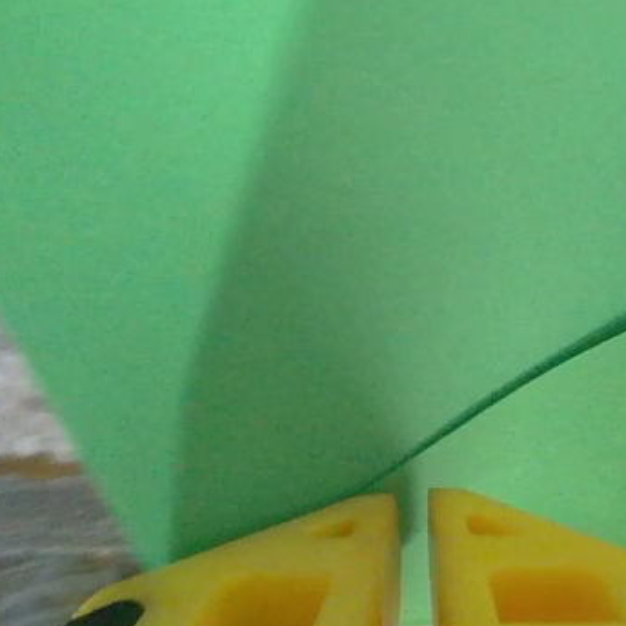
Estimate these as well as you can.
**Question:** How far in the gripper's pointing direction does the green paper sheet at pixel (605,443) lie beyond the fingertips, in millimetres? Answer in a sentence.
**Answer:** The gripper's remaining advance to be level with the green paper sheet at pixel (605,443) is 26 millimetres.

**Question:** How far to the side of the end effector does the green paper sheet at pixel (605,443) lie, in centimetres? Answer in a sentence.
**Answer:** For the fingers to line up with the green paper sheet at pixel (605,443), the hand should shift 3.4 centimetres to the right.

